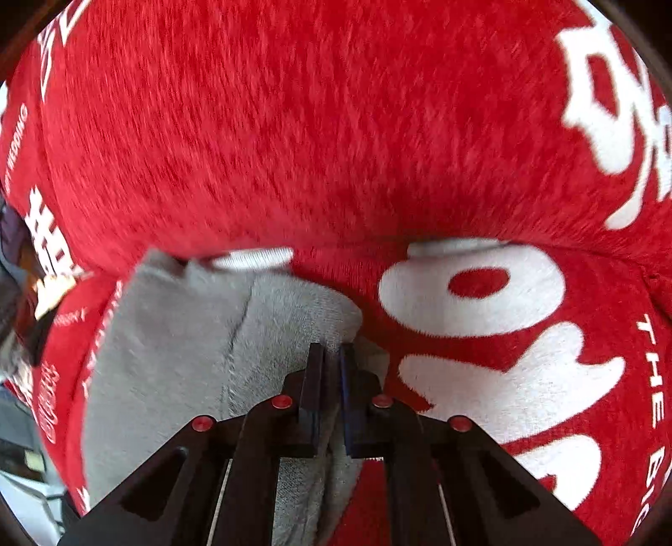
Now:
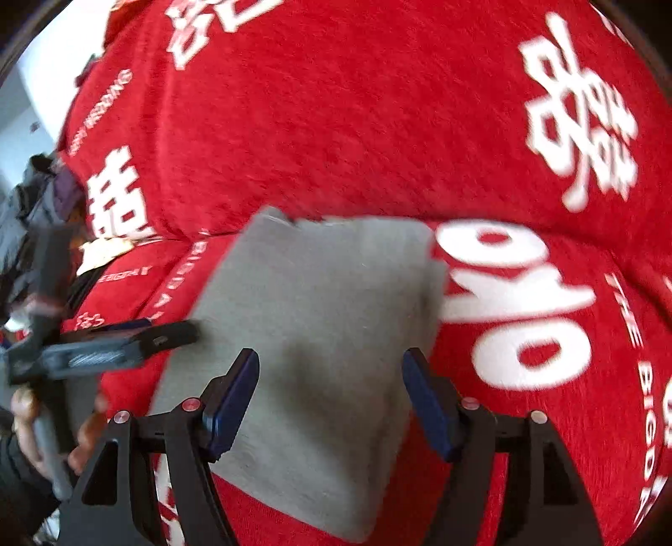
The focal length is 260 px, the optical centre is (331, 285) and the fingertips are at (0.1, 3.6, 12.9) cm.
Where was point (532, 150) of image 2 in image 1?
[571, 123]
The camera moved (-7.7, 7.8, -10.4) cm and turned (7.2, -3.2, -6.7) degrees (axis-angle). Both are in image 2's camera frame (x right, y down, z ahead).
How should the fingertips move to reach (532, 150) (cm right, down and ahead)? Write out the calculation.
Same point in image 1: (571, 123)
Lens distortion: too large to triangulate
Estimated depth ≈ 16.2 cm
Right of the camera ≈ 18.8 cm
Down from the camera ≈ -12.6 cm
Offset = (right, down, depth) - fingertips = (18.8, -12.6, 16.2) - (0.1, 3.6, 12.9) = (18.7, -16.2, 3.3) cm
If I closed now, would that point be between the fingertips? no
